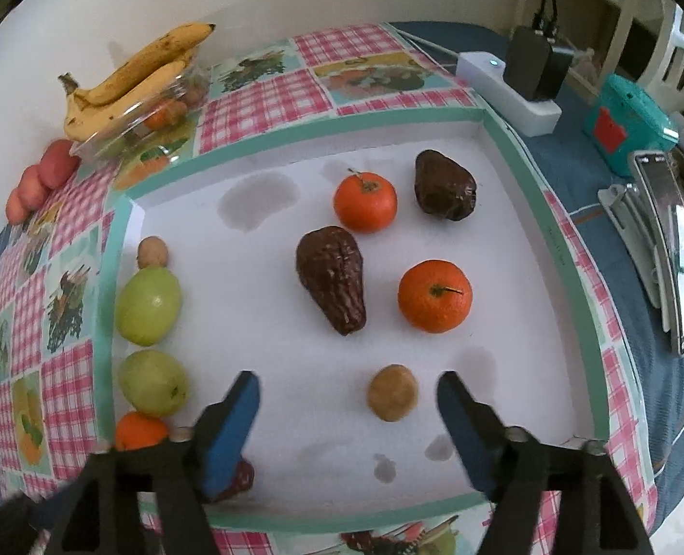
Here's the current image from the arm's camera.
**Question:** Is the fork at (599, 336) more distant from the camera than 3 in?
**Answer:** not in the image

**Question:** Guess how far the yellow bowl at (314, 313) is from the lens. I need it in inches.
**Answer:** no yellow bowl visible

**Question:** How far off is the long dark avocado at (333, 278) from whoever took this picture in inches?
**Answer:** 5.6 in

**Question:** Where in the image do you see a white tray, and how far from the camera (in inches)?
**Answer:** (261, 315), 6.6 in

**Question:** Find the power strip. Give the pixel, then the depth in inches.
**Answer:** (507, 90), 7.9 in

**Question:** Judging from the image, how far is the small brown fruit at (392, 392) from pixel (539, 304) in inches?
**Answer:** 4.2 in

